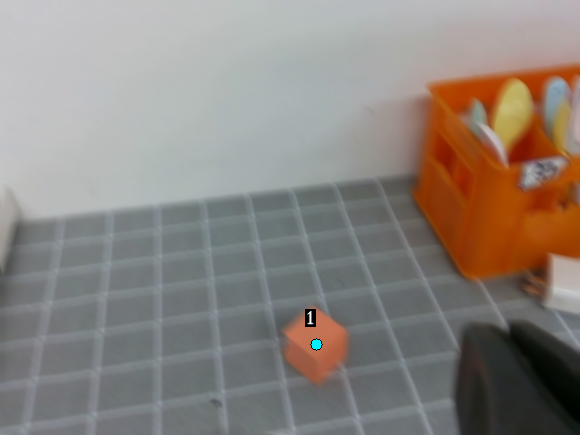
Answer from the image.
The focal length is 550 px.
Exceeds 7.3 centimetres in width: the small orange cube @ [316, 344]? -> No.
